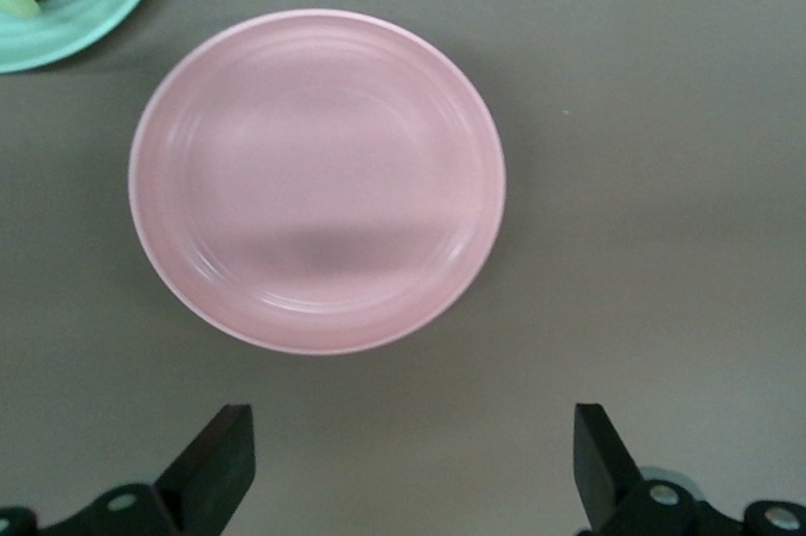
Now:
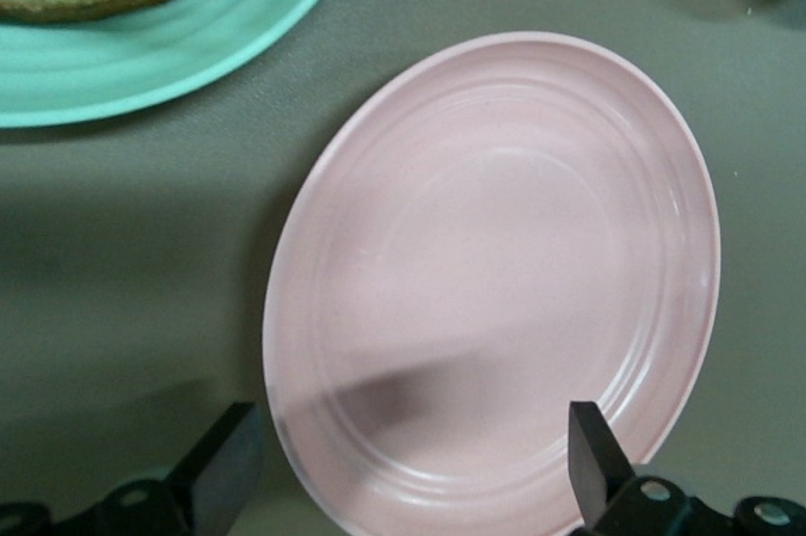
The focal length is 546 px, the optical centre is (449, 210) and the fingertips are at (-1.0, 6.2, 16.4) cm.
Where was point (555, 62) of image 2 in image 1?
[349, 26]
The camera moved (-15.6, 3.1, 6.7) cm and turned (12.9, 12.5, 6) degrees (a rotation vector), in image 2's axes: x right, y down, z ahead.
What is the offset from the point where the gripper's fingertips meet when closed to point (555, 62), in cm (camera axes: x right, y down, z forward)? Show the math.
Match in image 1: (349, 26)
Lens distortion: small
Corrected for the turn = (349, 26) rotated by (-12.9, -12.5, -6) degrees = (213, 165)
Disparity in x = 213 - 555 = -342 px
Pixels from centre = 213 - 449 = -236 px
Depth = (focal length · move right - pixels from centre · move ahead) / disparity = (546 · (-15.6) - (-236) · 6.7) / (-342) = (-8517.6 - (-1581.2)) / (-342) = -6936.4 / (-342) = 20.3 cm
Right of the camera = (x - centre x) · depth / focal length = (555 - 449) · 20.3 / 546 = 3.9 cm
Down from the camera = (y - centre y) · depth / focal length = (62 - 210) · 20.3 / 546 = -5.5 cm
Offset = (right, down, depth) - fingertips = (3.9, -5.5, 20.3) - (-1.0, 6.2, 16.4) = (4.9, -11.7, 3.9) cm
Would closing now pinch that exact spot? no
